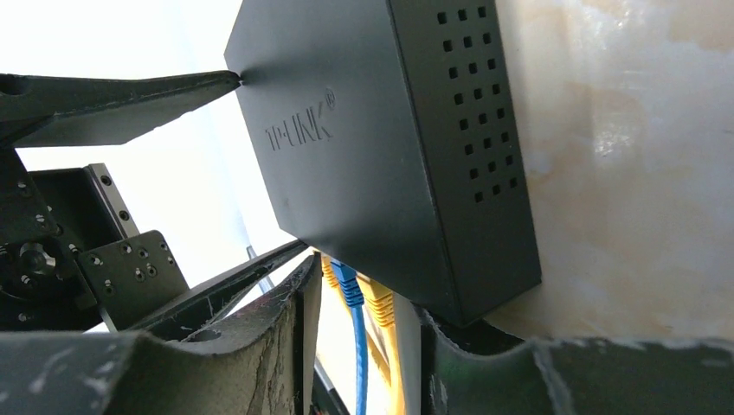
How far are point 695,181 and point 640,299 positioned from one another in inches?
0.96

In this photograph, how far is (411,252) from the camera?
0.283ft

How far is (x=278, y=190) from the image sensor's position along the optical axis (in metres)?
0.183

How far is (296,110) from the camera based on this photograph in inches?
4.84

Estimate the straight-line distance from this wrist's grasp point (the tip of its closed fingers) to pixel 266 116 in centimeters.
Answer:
7.2

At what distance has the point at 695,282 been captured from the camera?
0.059 meters

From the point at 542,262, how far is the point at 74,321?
185mm

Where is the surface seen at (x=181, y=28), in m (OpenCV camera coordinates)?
(-0.264, -0.259, 0.526)

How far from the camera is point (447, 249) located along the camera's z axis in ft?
0.245

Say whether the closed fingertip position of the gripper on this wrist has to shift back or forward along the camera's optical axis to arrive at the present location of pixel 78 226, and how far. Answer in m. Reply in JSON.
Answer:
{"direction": "forward", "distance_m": 0.030}

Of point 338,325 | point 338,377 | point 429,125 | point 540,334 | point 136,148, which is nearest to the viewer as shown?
point 429,125

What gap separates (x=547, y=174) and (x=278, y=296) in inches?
2.79

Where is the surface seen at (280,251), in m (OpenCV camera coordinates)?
(-0.041, 0.019, 0.175)

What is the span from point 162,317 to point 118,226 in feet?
0.223

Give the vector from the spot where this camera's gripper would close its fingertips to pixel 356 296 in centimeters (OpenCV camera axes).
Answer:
(-0.1, 1.9, 2.0)

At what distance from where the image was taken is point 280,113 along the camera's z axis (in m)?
0.139

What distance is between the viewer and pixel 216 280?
166 millimetres

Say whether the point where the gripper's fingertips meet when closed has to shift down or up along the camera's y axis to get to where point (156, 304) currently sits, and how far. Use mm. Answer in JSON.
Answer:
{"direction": "down", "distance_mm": 26}

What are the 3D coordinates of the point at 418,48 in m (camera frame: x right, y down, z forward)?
(0.009, -0.029, 0.067)

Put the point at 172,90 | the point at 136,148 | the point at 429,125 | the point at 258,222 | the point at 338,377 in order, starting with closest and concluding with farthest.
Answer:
the point at 429,125 < the point at 172,90 < the point at 338,377 < the point at 258,222 < the point at 136,148

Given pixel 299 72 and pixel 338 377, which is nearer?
pixel 299 72

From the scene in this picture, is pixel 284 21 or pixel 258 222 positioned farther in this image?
pixel 258 222

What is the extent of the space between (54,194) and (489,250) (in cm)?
19.8

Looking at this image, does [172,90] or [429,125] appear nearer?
[429,125]

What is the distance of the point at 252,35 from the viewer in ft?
0.452

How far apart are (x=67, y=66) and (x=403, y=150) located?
0.592 m

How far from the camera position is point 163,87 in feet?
0.516
